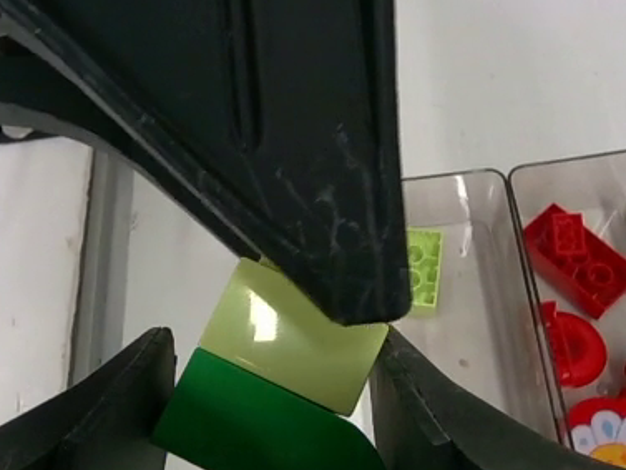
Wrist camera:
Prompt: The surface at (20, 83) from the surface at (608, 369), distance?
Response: That's roughly 33.3 centimeters.

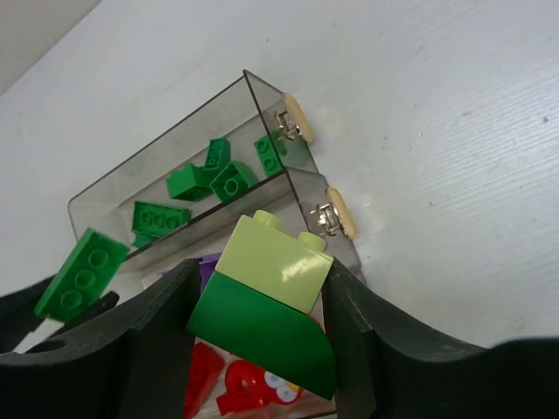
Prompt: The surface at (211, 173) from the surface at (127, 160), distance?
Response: That's roughly 7.3 centimeters.

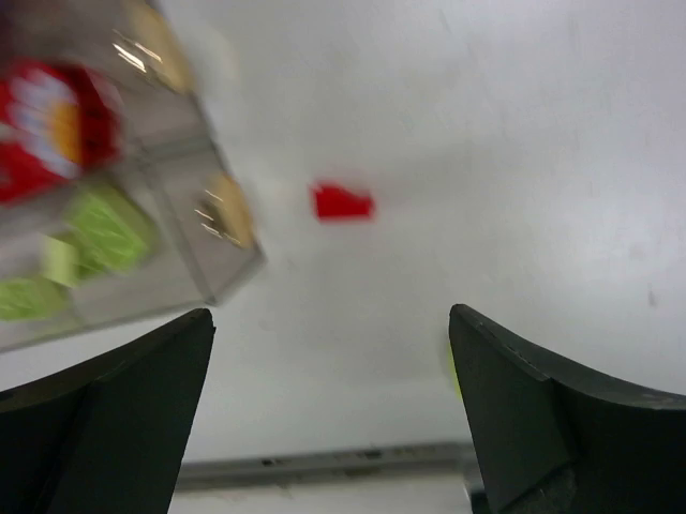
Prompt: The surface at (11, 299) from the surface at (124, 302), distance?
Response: That's roughly 8.0 centimeters.

